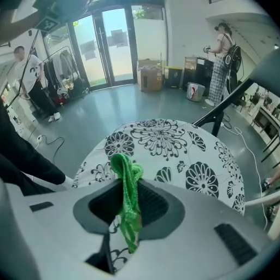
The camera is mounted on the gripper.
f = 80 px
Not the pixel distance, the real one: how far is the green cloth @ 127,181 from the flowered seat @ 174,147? roughly 15.3 centimeters
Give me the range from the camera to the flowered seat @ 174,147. roughly 20.4 centimeters
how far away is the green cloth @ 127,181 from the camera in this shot roughly 9.6 centimeters
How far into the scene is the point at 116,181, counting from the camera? roughly 9.3 centimeters
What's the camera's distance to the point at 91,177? roughly 14.6 centimeters
